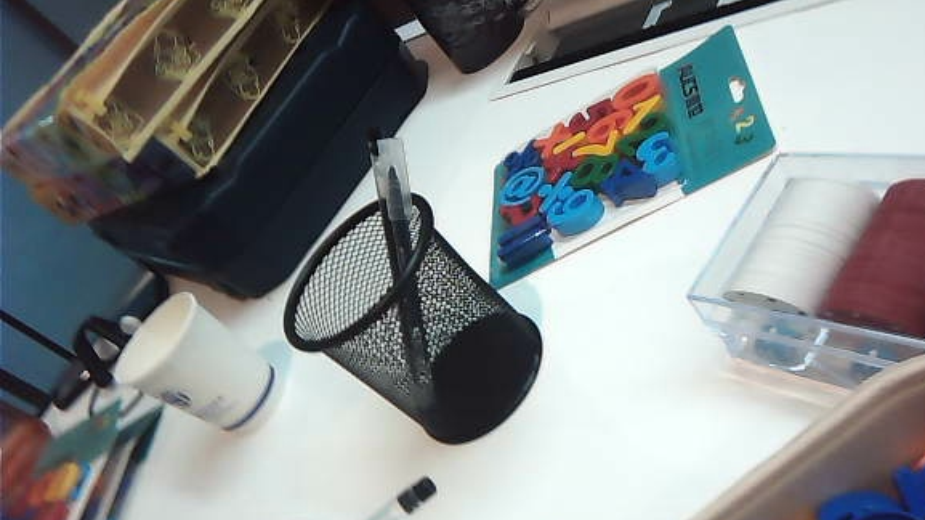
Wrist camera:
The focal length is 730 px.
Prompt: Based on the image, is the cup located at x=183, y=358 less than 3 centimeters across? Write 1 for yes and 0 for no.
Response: 0

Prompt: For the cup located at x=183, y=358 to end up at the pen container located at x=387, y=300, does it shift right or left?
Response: right

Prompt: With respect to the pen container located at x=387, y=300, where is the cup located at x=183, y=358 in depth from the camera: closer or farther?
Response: farther

